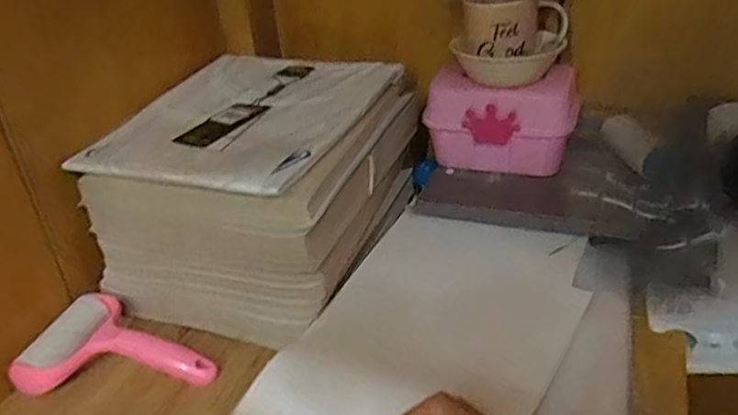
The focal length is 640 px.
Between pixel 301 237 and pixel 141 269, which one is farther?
pixel 141 269

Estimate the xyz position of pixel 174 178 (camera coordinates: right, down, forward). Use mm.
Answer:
(-184, -27, 605)

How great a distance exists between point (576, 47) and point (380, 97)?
43.9cm

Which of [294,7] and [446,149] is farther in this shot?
[294,7]

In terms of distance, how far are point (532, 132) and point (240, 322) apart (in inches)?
15.27

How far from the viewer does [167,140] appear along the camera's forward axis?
26.49 inches

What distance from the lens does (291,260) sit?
604 millimetres

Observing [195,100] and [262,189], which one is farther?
[195,100]

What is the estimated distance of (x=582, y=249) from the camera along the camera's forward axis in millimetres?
677

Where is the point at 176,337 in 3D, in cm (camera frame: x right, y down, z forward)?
(-20.6, 13.9, 68.0)

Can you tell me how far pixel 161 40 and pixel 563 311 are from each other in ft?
1.828

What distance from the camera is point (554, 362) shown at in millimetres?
557

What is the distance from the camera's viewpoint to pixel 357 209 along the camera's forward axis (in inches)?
26.85

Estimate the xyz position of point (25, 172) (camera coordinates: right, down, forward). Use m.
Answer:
(-0.337, -0.035, 0.623)

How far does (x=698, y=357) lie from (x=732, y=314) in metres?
0.053

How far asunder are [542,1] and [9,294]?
0.637 m

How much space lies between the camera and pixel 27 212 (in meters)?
0.627

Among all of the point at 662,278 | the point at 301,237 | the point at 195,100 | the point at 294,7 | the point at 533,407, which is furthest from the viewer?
the point at 294,7

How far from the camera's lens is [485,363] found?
559 millimetres

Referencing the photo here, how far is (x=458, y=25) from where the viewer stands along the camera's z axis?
3.017 ft

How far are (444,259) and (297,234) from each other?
7.37 inches

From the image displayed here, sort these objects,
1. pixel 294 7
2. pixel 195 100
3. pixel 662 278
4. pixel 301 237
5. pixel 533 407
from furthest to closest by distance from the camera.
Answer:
1. pixel 294 7
2. pixel 195 100
3. pixel 662 278
4. pixel 301 237
5. pixel 533 407

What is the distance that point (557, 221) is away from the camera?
70.4cm
